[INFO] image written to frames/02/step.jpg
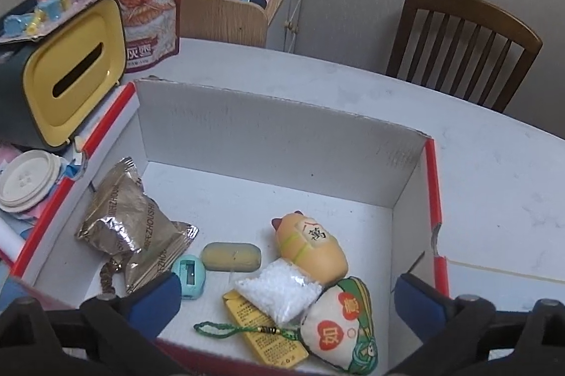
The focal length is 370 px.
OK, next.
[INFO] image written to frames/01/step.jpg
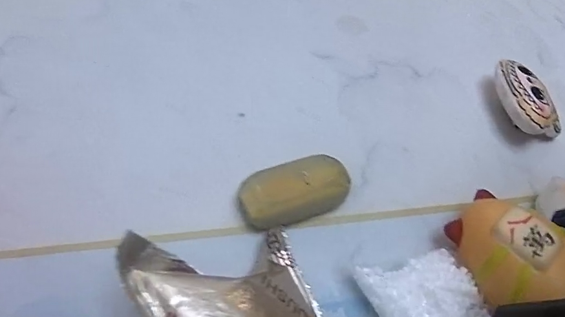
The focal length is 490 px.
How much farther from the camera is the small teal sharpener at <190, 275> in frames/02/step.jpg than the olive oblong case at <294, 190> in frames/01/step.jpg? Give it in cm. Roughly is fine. 10 cm
